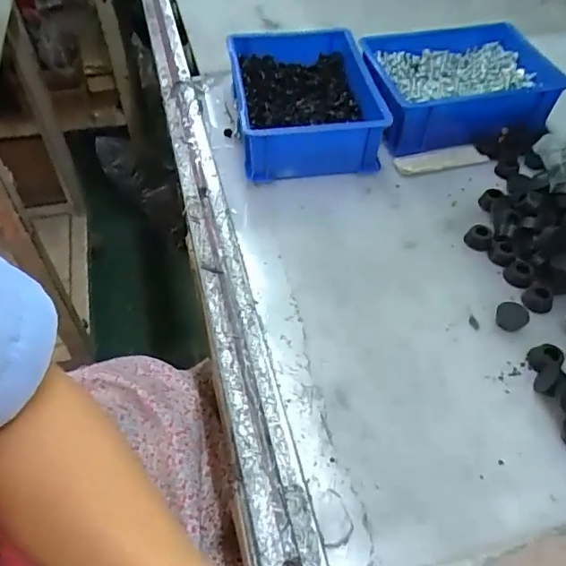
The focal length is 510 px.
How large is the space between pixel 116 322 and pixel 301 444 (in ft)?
3.694

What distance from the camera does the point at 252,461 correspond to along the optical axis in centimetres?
34.9

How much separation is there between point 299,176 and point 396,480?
0.319 meters

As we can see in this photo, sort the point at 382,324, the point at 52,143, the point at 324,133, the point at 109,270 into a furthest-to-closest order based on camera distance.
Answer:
the point at 109,270 > the point at 52,143 > the point at 324,133 > the point at 382,324

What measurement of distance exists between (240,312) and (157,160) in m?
1.082

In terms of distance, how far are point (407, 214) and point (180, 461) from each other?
0.313 meters

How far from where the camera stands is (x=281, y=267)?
465mm

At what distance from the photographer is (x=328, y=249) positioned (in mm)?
474

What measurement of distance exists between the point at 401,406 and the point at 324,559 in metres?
0.116

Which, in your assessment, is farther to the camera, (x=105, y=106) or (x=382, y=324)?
(x=105, y=106)

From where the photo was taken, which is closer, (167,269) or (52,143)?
(52,143)

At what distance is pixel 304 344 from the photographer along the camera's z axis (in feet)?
1.361

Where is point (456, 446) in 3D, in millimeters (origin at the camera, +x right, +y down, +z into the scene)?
(121, 114, 357)

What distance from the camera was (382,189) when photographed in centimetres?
52.4

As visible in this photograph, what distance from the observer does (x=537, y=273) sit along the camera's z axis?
17.49 inches

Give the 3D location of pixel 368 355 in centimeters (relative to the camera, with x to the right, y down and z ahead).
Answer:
(6.7, 5.7, 40.3)

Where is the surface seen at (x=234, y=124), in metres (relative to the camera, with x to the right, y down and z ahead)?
(-0.055, -0.179, 0.578)

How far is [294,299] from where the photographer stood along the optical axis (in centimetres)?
43.8

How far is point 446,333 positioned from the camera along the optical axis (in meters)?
0.422

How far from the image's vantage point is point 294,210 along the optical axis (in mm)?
507

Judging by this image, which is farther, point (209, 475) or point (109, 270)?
point (109, 270)

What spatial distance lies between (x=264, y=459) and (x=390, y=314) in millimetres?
159

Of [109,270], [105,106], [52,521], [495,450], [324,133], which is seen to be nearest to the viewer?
[52,521]
